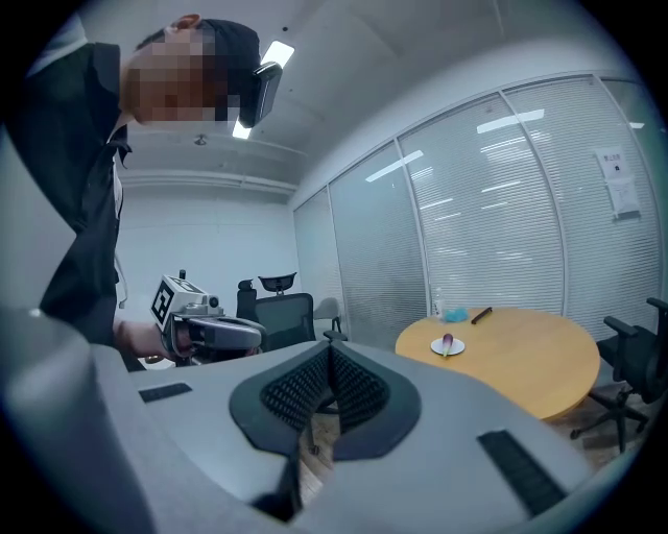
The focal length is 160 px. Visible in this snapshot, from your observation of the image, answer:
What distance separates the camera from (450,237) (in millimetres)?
1087

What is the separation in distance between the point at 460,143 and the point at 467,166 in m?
0.22

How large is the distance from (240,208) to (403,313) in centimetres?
305.1

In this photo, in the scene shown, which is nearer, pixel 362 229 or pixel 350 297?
pixel 362 229

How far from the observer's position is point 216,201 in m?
2.32

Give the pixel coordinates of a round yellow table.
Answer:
(522, 360)

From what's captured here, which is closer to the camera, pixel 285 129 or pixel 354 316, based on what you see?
pixel 354 316

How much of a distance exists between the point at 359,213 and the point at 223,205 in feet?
7.80

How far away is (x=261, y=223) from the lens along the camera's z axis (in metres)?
2.77

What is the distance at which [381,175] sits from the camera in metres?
1.50

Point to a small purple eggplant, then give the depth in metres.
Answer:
[448, 340], 0.579 metres

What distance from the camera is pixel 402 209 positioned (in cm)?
138.5

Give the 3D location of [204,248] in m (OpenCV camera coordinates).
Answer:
(-2.113, -0.254, 2.161)

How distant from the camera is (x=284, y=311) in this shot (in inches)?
50.00

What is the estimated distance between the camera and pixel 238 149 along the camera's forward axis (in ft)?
6.98

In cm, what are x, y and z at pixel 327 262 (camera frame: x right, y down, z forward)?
(-9.0, -2.9, 233.9)

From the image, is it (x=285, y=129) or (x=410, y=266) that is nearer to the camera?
(x=410, y=266)

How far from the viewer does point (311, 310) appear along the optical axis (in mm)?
1339

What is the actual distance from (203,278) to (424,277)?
9.874 feet
